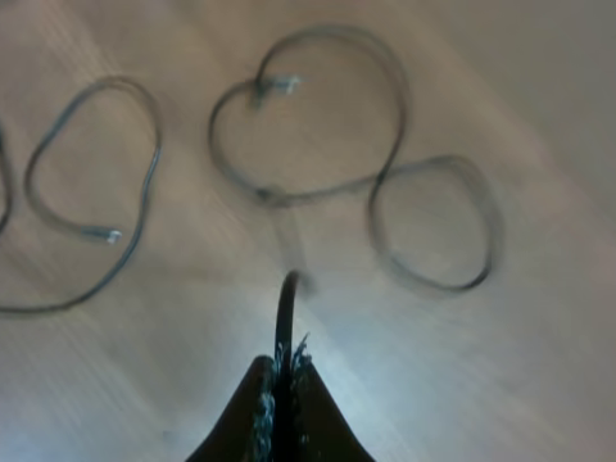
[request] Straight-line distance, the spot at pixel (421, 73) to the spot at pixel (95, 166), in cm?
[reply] 39.6 cm.
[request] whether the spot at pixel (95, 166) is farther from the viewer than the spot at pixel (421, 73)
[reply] No.
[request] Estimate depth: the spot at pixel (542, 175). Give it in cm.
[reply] 52.4 cm.
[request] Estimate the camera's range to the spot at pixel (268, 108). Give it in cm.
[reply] 46.5 cm.
